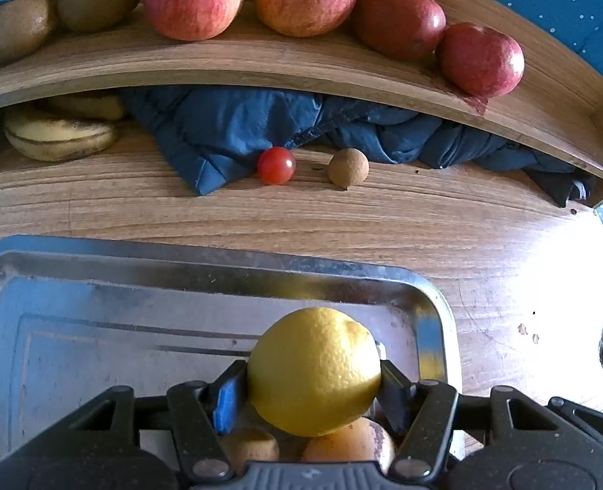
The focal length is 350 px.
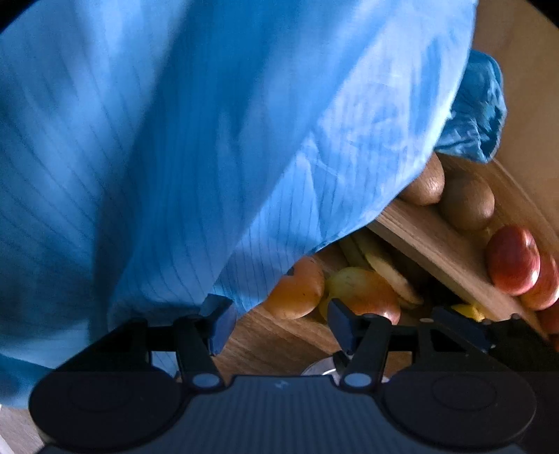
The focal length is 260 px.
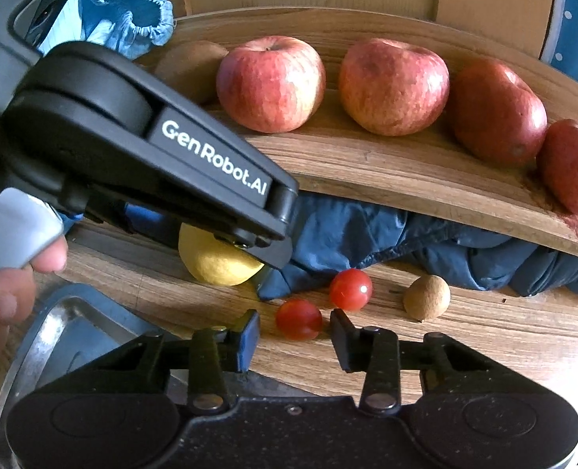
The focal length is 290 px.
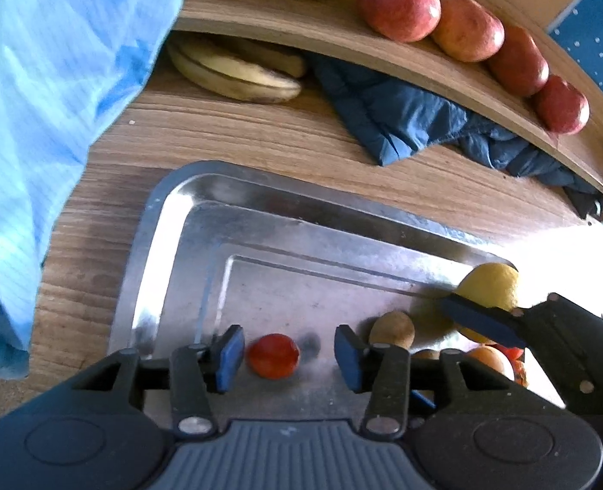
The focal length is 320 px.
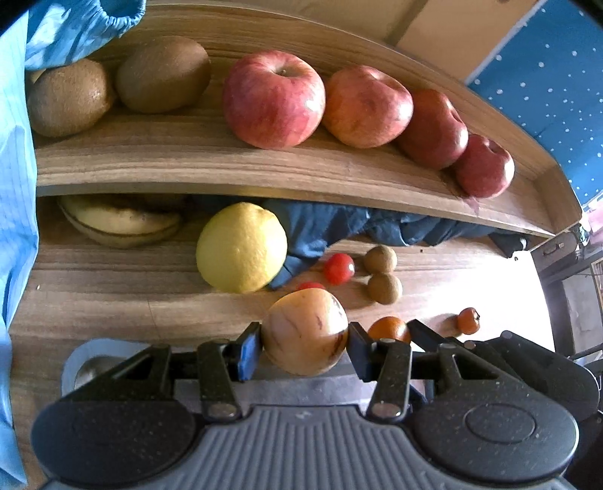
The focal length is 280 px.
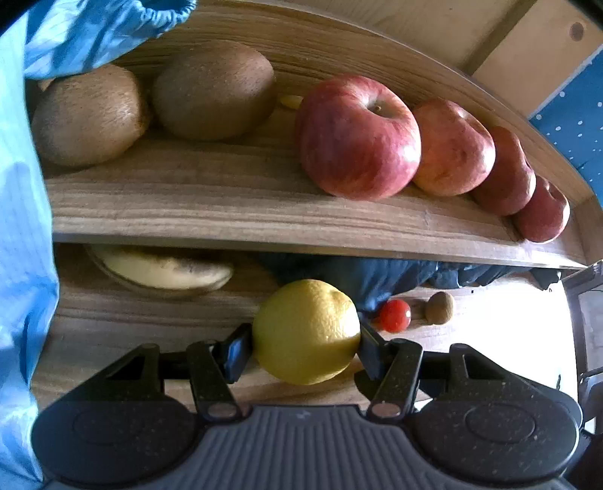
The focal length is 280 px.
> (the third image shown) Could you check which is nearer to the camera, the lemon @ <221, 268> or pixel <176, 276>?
the lemon @ <221, 268>
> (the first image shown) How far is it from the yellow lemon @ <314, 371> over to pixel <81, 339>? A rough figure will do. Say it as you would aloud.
thirteen centimetres
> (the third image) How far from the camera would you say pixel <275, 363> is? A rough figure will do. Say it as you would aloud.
fifteen centimetres
